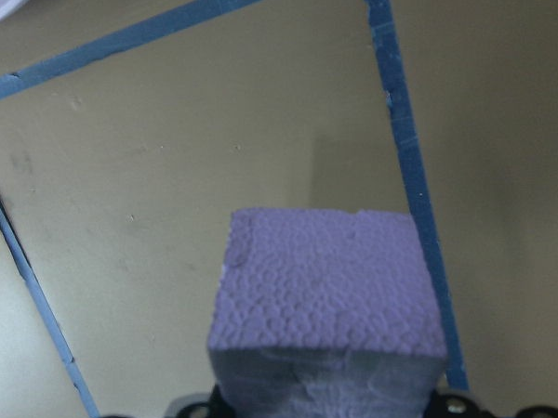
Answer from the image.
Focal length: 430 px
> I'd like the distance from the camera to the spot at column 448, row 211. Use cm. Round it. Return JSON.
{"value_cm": 19}
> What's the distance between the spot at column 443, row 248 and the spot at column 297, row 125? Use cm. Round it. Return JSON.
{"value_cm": 9}
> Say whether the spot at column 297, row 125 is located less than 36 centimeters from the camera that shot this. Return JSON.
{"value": true}
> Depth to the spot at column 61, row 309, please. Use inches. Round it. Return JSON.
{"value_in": 11}
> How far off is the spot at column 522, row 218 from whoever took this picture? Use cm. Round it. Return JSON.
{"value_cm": 19}
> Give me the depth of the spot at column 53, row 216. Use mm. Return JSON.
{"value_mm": 251}
